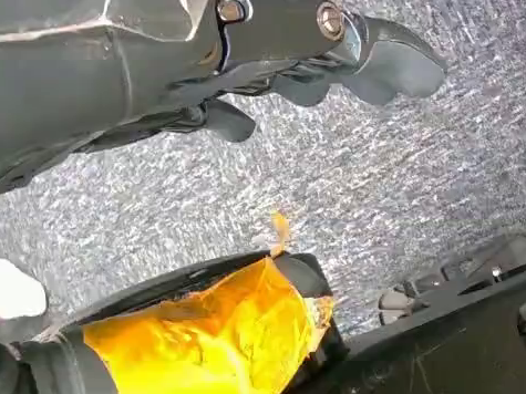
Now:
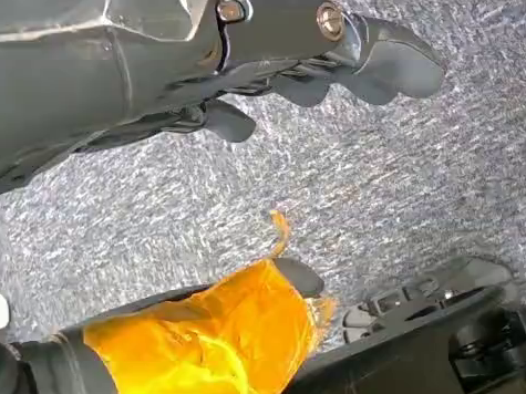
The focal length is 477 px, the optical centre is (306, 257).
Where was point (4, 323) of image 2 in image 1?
[42, 309]
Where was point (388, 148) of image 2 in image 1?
[424, 123]
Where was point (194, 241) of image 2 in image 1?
[225, 225]
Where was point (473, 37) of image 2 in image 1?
[515, 0]
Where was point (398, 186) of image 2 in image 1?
[435, 162]
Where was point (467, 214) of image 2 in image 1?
[510, 189]
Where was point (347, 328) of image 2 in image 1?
[382, 310]
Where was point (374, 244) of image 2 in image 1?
[410, 223]
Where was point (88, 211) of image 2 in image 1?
[118, 197]
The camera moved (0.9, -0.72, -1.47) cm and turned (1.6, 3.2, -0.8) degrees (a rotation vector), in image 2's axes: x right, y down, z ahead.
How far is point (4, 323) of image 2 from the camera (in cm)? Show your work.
Match in image 1: (42, 309)
Lens distortion: small
Corrected for the turn = (42, 309) rotated by (-1.6, -3.2, 0.8) degrees = (4, 320)
Disparity in y = 320 − 323 = -3 px, too small to triangulate
Estimated depth ≈ 98.7 cm
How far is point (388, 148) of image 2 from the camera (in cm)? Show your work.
Match in image 1: (424, 123)
Lens distortion: small
Corrected for the turn = (424, 123) rotated by (-1.6, -3.2, 0.8) degrees = (397, 140)
Disparity in x = 397 − 388 = 9 px, too small to triangulate
Estimated depth ≈ 60.2 cm
